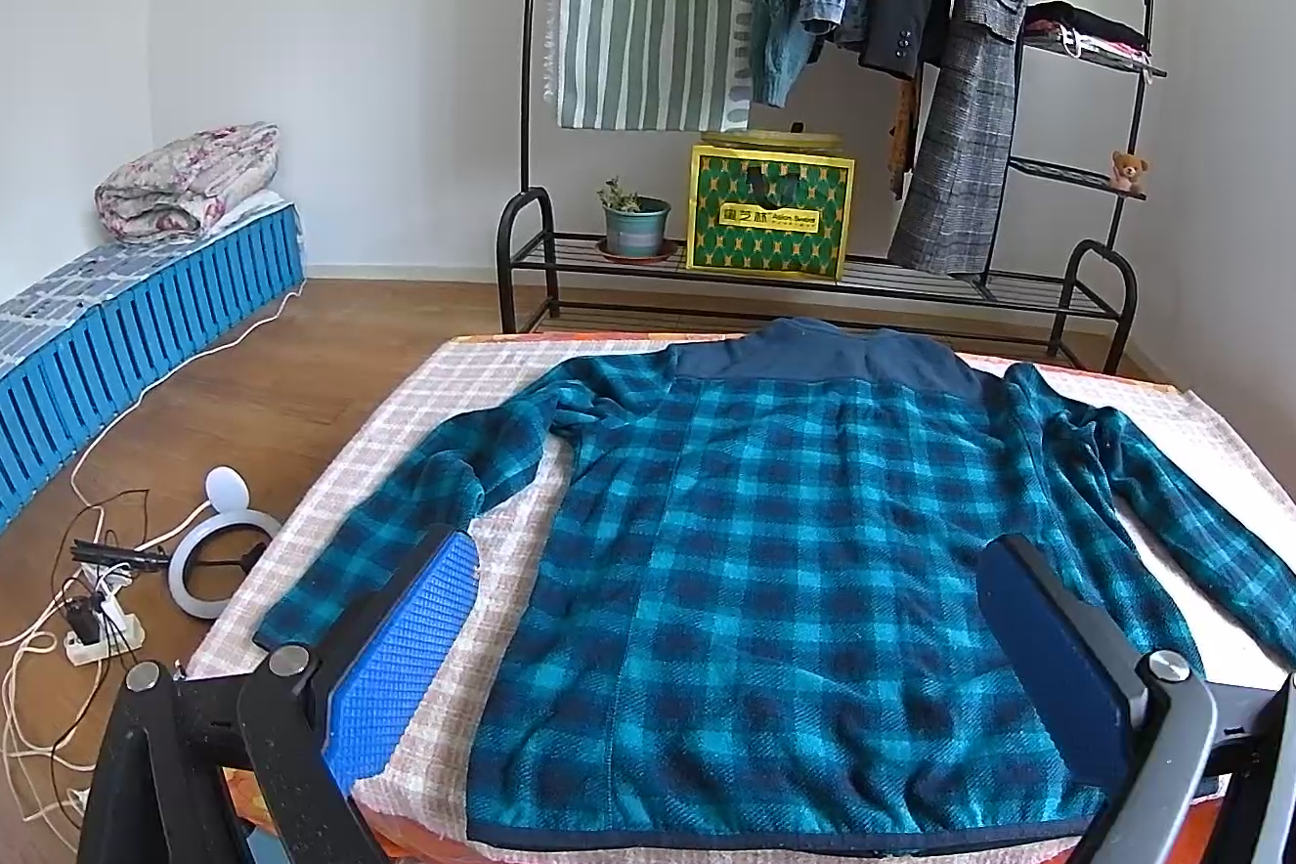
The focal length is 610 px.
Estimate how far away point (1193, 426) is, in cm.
70.1
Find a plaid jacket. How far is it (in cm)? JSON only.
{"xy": [755, 652], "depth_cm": 38.0}
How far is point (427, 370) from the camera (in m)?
0.77
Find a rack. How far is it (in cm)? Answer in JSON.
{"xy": [1063, 299], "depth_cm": 146.5}
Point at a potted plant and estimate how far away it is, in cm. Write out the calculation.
Location: (634, 220)
Edge pixels: (605, 215), (665, 226)
Apparent size = sqrt((665 - 605)**2 + (226 - 215)**2) = 61 px
Real size ~ 13.7 cm
Depth = focal length * real size / apparent size = 610 * 13.7 / 61 = 137.0 cm
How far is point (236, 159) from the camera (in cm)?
138.1
